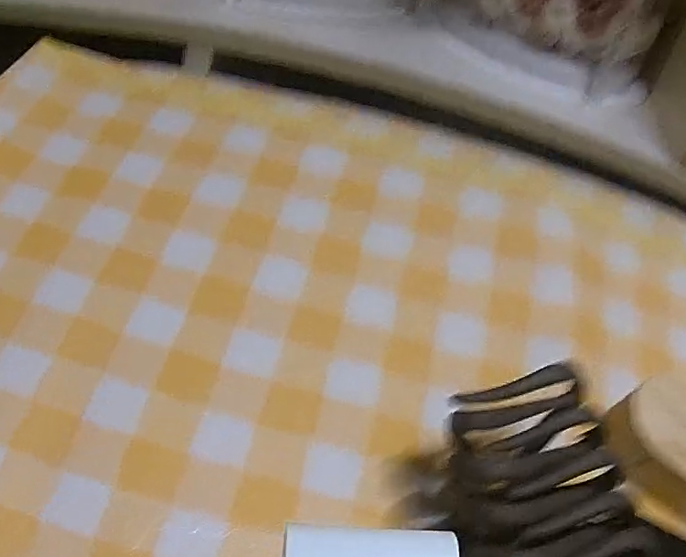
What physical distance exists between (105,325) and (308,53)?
26.9 centimetres

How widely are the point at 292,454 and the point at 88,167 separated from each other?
0.549 ft

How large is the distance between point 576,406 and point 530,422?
0.68 inches

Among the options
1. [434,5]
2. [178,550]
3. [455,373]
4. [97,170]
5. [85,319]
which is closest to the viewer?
[178,550]

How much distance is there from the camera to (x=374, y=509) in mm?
227

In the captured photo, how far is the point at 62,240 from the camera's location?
271mm

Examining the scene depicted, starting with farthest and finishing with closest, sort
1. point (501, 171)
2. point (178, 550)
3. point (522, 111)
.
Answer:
point (522, 111) → point (501, 171) → point (178, 550)

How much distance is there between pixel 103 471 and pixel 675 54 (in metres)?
0.491

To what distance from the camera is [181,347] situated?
0.828ft

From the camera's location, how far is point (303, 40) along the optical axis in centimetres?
44.9

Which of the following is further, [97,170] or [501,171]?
[501,171]

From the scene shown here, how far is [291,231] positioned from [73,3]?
11.62 inches

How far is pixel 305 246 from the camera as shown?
299mm

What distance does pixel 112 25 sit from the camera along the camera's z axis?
450mm

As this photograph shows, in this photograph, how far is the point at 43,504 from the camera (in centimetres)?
19.8

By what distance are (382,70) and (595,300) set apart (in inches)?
8.67

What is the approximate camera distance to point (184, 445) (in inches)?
8.92

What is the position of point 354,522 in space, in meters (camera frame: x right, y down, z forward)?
(0.004, 0.083, 0.223)

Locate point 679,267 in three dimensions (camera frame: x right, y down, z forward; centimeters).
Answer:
(18.2, -1.3, 34.3)

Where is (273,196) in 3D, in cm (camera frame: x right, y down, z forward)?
(-3.2, -3.9, 31.5)

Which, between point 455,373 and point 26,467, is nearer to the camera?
point 26,467

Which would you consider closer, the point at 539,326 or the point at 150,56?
the point at 539,326

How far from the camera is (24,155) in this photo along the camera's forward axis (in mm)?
295
